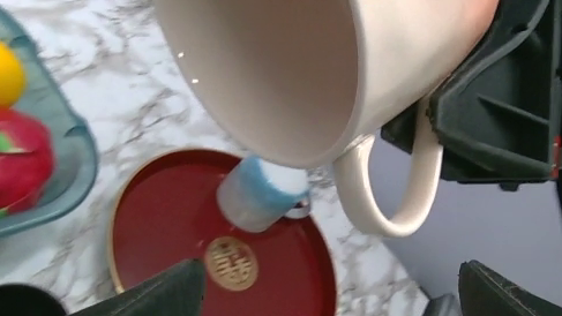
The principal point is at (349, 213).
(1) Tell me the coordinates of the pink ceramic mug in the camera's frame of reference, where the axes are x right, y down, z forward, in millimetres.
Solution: (-16, -66, 166)
